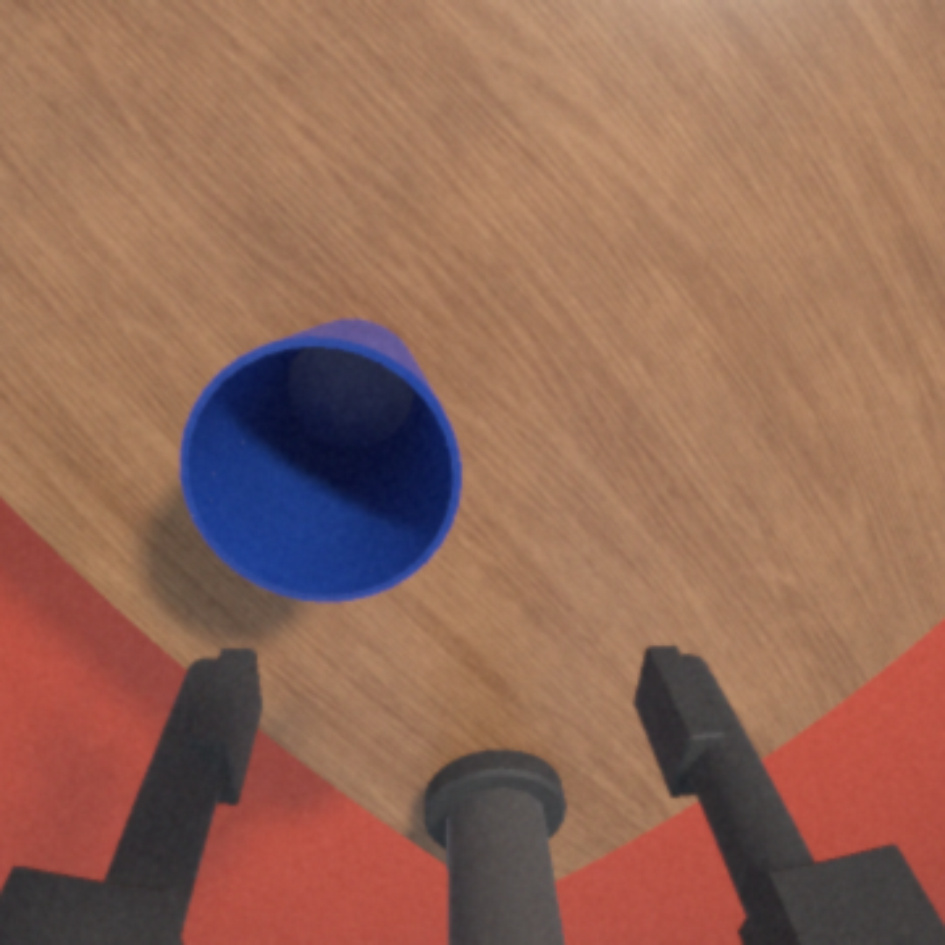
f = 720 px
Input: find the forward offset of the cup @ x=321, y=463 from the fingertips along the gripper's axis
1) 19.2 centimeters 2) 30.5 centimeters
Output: 1)
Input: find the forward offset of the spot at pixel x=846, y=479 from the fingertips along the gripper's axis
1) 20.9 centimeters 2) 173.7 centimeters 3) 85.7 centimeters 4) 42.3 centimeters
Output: 1)
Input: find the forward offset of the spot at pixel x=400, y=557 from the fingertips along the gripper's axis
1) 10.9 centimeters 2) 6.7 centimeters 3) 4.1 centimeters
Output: 1)
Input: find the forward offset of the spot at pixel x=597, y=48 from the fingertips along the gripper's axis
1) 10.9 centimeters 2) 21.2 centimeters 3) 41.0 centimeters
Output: 2)
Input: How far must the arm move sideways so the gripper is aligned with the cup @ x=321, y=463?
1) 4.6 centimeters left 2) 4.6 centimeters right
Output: 1)
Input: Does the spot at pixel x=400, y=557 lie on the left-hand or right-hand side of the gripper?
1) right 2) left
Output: 2)
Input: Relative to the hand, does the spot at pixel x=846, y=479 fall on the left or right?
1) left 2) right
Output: 2)
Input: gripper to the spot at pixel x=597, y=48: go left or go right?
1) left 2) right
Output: 2)
